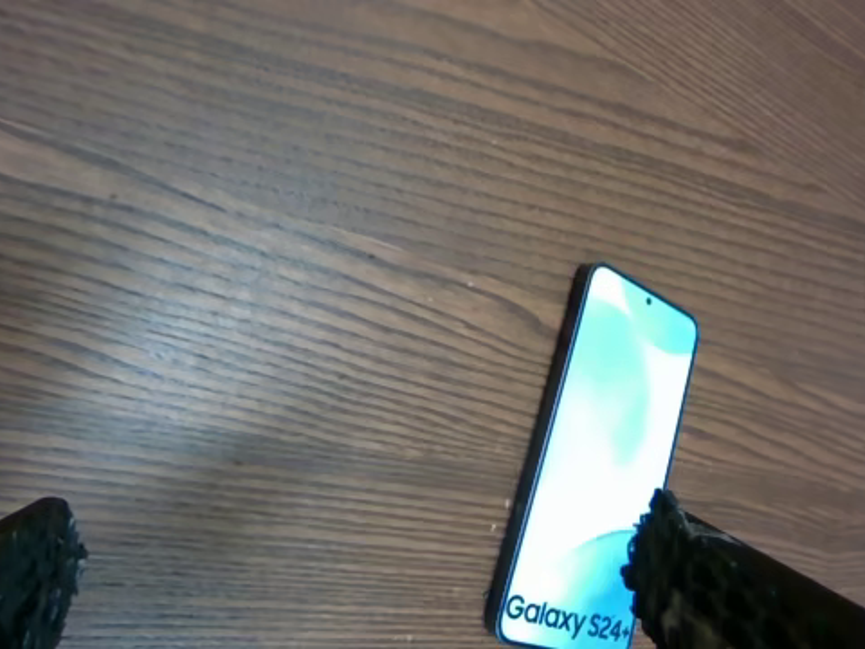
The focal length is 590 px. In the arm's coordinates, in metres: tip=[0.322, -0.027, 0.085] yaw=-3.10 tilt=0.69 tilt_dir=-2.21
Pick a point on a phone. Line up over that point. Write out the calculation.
Phone: pixel (559, 597)
Spot straight below the gripper: (220, 451)
Offset right in the image ~ 0.133 m
Offset up in the image ~ -0.066 m
Image right, in the arm's axes = (cos(yaw), sin(yaw)) = (cos(-3.10), sin(-3.10)) = (-0.999, -0.042)
Image up, in the arm's axes = (-sin(yaw), cos(yaw)) = (0.042, -0.999)
Move = offset right * image right + offset up * image up = 0.133 * (-0.999, -0.042) + (-0.066) * (0.042, -0.999) = (-0.136, 0.060) m
New position = tip + move = (0.322, -0.027) + (-0.136, 0.060) = (0.186, 0.033) m
Distance to move = sqrt((-0.136)**2 + 0.060**2) = 0.149 m
Lined up before the move (within 0.02 m)? 0.149 >= 0.02, so no
